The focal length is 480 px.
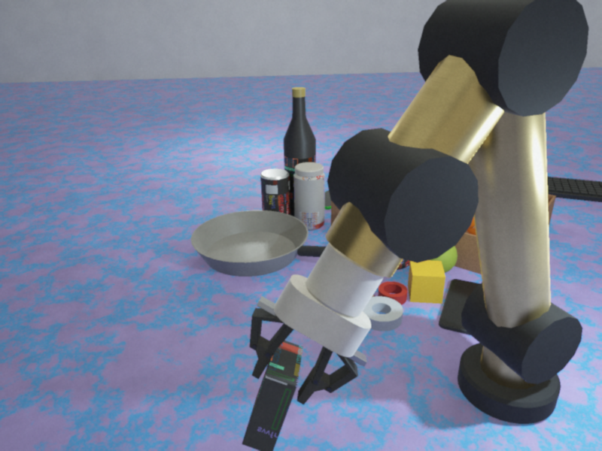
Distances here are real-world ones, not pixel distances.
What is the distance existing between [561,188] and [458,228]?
1017mm

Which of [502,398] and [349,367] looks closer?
[349,367]

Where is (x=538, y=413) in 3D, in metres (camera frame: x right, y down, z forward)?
(0.288, 0.229, 0.578)

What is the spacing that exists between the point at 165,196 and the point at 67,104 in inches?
61.87

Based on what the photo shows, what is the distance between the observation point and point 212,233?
103.7 centimetres

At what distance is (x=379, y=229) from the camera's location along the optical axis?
387mm

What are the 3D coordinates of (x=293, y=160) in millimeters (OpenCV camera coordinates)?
(-16, -149, 1089)

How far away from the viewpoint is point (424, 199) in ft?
1.248

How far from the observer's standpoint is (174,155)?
1.642m

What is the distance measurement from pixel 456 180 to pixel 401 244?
6.8 centimetres

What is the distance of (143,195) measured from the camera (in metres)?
1.307

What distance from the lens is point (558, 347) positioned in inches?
21.87

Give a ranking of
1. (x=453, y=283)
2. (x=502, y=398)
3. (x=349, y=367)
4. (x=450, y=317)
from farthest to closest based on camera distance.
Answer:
(x=453, y=283) → (x=450, y=317) → (x=502, y=398) → (x=349, y=367)

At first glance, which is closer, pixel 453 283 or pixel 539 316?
pixel 539 316

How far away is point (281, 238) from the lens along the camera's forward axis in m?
1.046

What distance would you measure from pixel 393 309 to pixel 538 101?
456 mm

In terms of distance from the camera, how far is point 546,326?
52.9 centimetres
